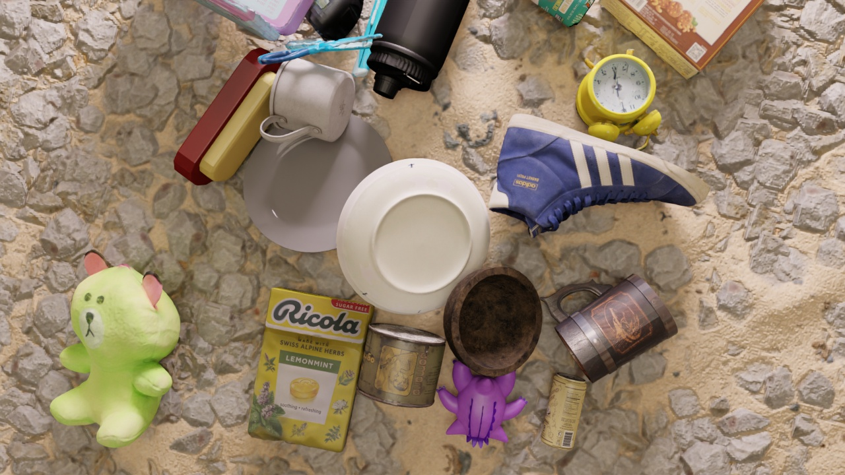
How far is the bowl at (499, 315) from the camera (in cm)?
68.9
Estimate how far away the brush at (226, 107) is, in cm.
69.4
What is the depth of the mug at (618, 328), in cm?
68.8
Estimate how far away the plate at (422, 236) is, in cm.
67.8
